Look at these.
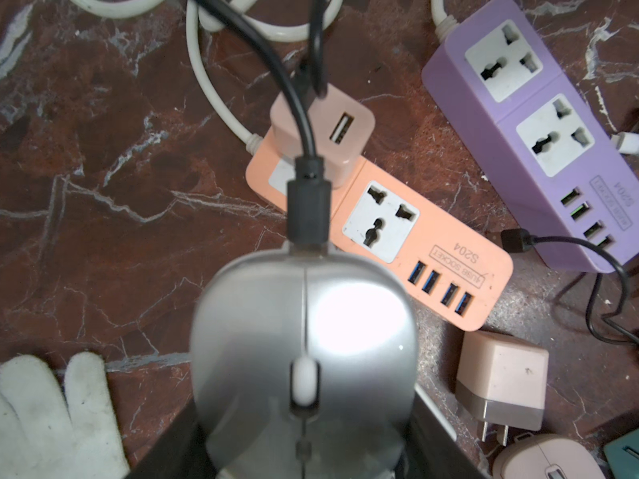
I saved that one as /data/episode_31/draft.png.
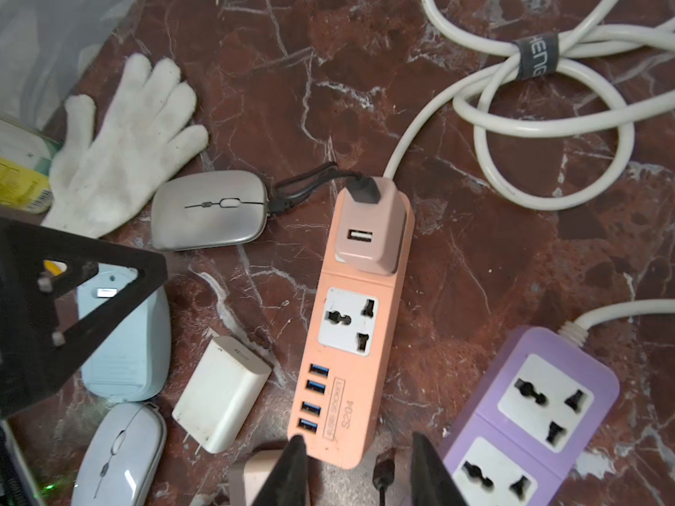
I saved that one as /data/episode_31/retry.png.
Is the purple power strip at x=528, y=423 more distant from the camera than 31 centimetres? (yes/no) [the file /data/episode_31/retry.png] no
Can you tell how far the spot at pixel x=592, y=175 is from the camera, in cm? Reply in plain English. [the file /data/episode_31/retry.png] The distance between the lens and the spot at pixel x=592, y=175 is 19.4 centimetres.
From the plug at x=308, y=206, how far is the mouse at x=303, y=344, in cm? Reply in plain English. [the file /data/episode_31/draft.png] The vector from the plug at x=308, y=206 to the mouse at x=303, y=344 has a length of 2.8 centimetres.
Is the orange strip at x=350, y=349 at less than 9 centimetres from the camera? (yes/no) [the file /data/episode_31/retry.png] no
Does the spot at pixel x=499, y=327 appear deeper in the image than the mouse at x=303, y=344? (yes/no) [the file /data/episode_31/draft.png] yes
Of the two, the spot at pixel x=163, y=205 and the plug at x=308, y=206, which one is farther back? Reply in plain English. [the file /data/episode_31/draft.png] Between the spot at pixel x=163, y=205 and the plug at x=308, y=206, the greater distance from the camera belongs to the spot at pixel x=163, y=205.
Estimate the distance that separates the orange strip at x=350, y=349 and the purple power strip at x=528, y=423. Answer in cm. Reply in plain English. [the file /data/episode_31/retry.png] The straight-line distance between the orange strip at x=350, y=349 and the purple power strip at x=528, y=423 is 10.1 centimetres.
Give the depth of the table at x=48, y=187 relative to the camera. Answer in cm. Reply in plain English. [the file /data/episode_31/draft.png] From where the picture was taken, the table at x=48, y=187 is about 17.5 centimetres away.
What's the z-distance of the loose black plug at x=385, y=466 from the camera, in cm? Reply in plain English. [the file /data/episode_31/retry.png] Measured from the camera, the loose black plug at x=385, y=466 is 18.5 centimetres away.
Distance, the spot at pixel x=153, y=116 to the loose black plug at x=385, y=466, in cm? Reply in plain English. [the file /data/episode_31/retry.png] The vector from the spot at pixel x=153, y=116 to the loose black plug at x=385, y=466 has a length of 33.8 centimetres.
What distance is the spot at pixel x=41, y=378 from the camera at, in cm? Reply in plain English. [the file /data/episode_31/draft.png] Along the camera's viewing axis, the spot at pixel x=41, y=378 is 16.8 centimetres out.
